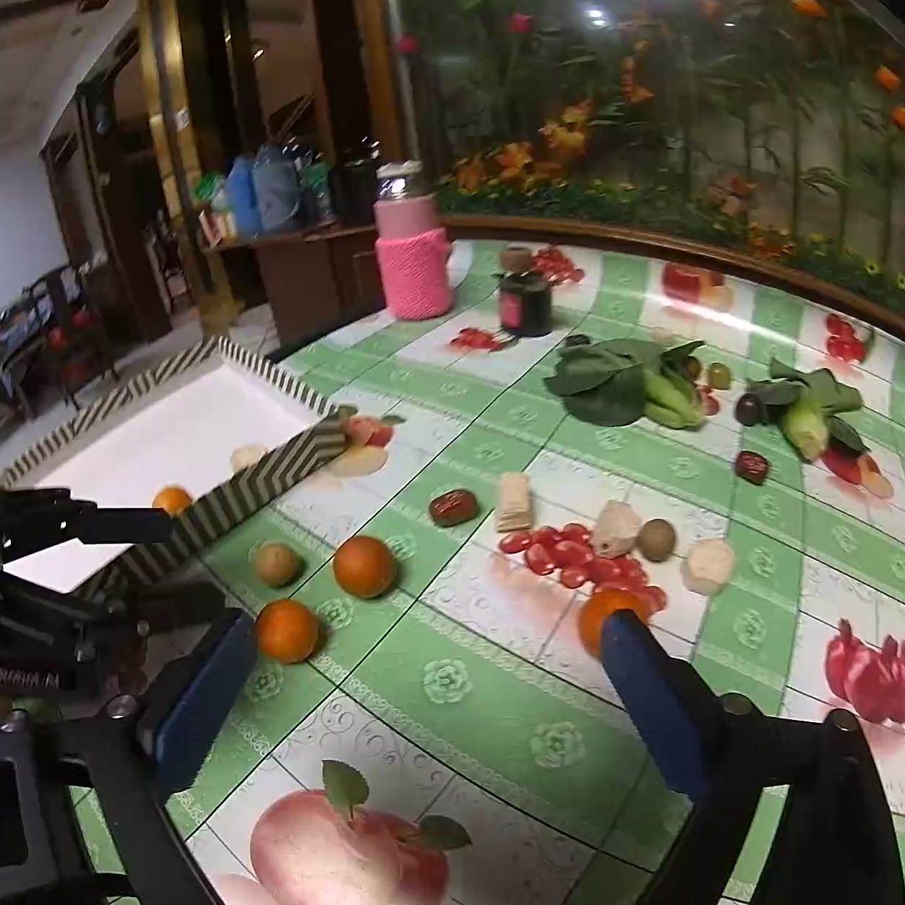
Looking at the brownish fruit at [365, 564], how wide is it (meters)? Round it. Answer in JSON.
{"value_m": 0.03}
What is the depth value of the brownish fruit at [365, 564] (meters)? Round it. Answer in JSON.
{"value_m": 0.21}
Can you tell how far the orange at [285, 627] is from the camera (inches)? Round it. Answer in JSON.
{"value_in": 7}
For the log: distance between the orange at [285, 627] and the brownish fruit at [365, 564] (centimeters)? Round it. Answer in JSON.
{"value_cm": 5}
